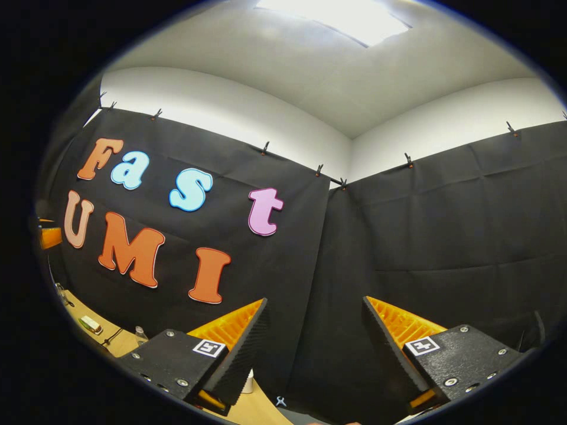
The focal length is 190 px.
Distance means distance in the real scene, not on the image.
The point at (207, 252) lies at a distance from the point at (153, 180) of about 44.6 centimeters.
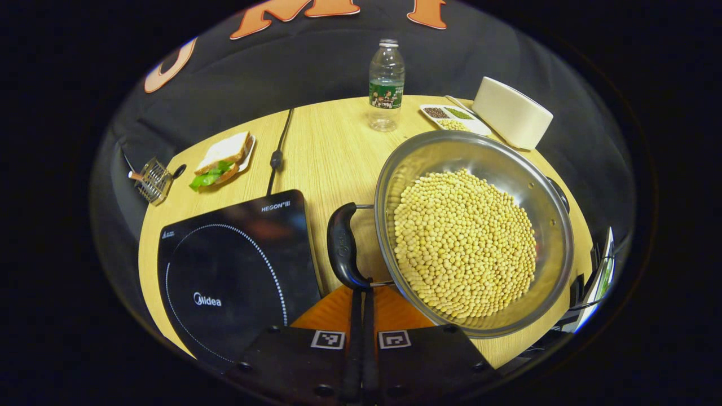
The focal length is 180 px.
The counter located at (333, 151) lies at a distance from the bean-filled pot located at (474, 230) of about 24.0 centimeters.
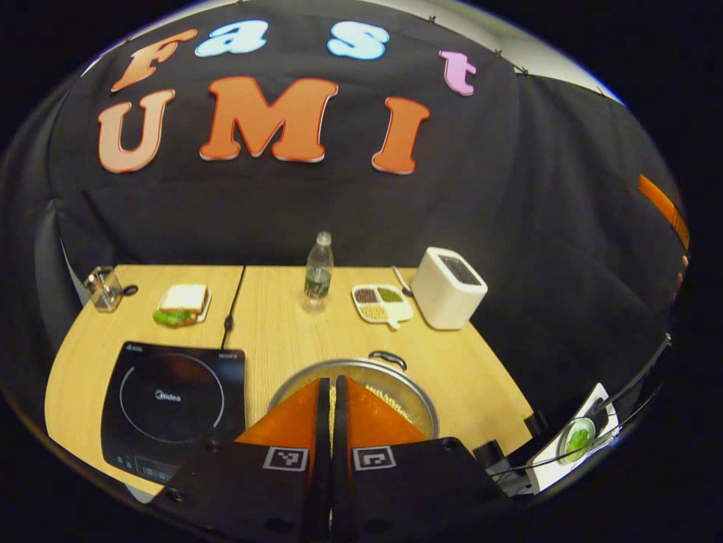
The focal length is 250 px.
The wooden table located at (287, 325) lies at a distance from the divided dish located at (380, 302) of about 24.4 centimeters.
